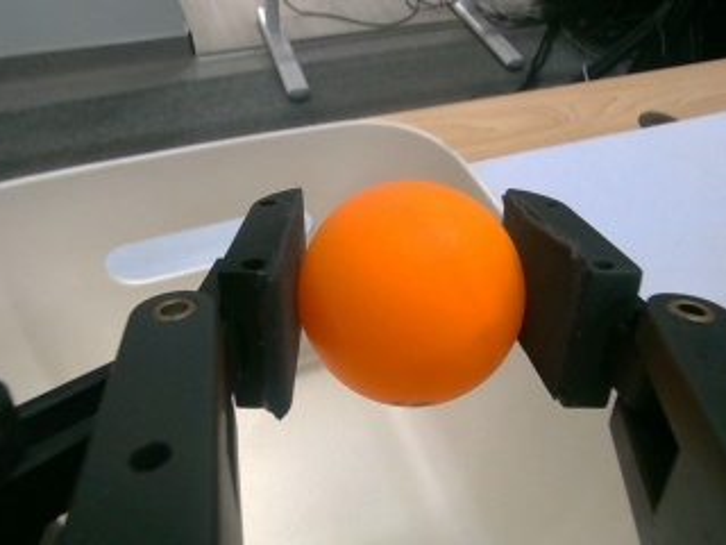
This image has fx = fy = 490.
- Given the spot at pixel x=85, y=89 and the orange ball near x=409, y=294, return the one closer to the camera. Format: JSON
- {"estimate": "orange ball near x=409, y=294"}
- The spot at pixel x=321, y=121 is how far from the camera in m? Format: JSON
- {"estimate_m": 1.49}
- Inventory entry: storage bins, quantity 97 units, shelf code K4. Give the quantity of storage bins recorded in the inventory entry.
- The entry records a quantity of 97 units.
- Between the spot at pixel x=248, y=55 and the spot at pixel x=178, y=378, what's closest to the camera? Format: JSON
- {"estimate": "spot at pixel x=178, y=378"}
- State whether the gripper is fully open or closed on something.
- Closed on a ball
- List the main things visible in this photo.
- Ball, gripper, bin, table, cables
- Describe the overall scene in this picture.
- A black two-fingered gripper holds a bright orange ball above an off-white plastic bin with a slot in its side. The bin is next to a pale sheet on a wooden surface. Behind it are a grey floor, metal legs and some dark cables.
